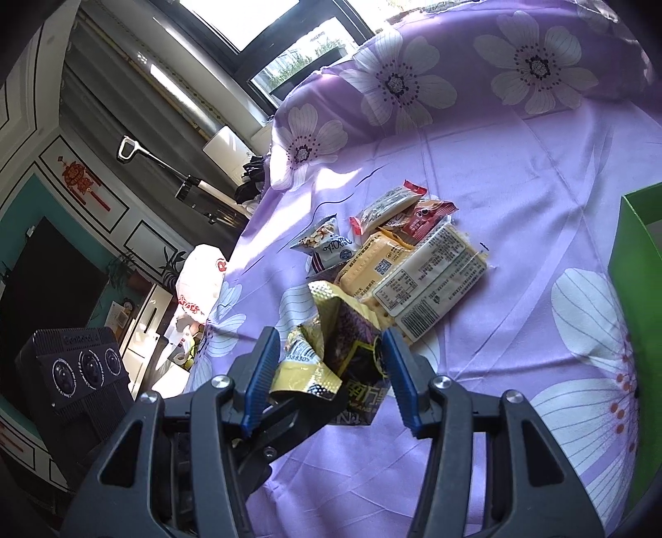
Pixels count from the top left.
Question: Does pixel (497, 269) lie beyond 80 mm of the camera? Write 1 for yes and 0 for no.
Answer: 1

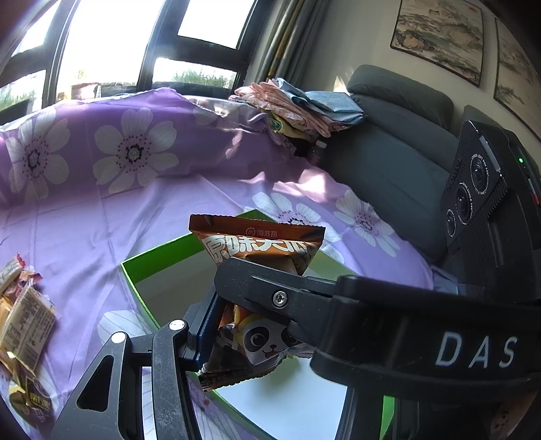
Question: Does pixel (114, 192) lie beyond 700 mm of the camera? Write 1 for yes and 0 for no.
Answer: 0

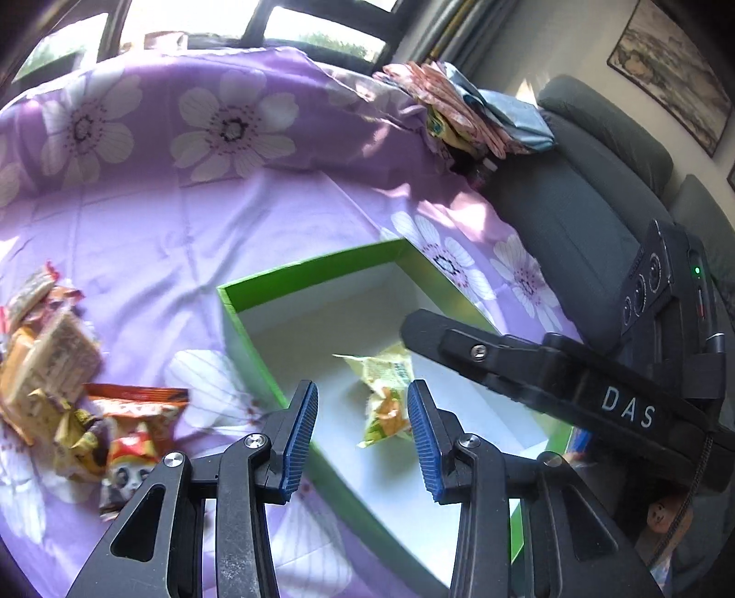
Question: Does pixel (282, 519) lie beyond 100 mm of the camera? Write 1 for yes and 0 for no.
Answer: 1

